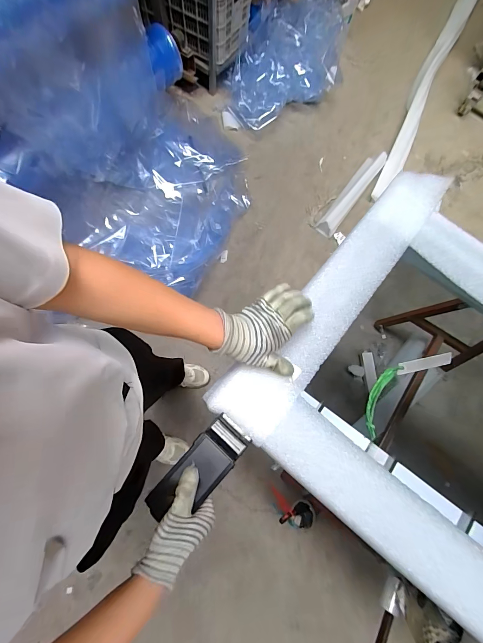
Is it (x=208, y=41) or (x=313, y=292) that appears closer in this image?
(x=313, y=292)

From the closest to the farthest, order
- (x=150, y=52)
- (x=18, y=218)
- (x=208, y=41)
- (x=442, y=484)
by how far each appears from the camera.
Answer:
(x=18, y=218) < (x=442, y=484) < (x=150, y=52) < (x=208, y=41)

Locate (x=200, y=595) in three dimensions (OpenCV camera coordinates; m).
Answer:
(-0.155, 1.050, 1.162)

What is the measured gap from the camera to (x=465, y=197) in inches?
71.40

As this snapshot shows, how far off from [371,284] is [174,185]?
1387mm

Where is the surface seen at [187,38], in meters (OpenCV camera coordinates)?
(-0.291, -1.522, 1.670)

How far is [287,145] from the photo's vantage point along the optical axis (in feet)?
5.969

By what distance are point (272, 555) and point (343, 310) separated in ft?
3.800

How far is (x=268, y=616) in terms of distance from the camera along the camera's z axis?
111.3cm

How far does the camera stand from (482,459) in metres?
1.325

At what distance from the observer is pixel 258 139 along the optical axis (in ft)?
5.865

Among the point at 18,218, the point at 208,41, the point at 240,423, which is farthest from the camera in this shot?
the point at 208,41

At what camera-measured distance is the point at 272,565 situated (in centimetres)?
117.6

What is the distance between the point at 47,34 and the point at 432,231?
136.2 cm

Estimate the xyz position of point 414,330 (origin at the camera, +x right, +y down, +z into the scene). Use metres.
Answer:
(0.772, 0.043, 1.368)

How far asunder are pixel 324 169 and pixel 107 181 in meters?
1.157

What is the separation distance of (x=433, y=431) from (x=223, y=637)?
1194mm

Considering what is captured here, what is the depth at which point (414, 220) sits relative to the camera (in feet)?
1.799

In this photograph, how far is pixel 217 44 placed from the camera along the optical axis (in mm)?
1677

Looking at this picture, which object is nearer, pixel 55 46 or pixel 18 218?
pixel 18 218

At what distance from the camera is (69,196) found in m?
1.437

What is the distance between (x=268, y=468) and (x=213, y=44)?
2122 millimetres
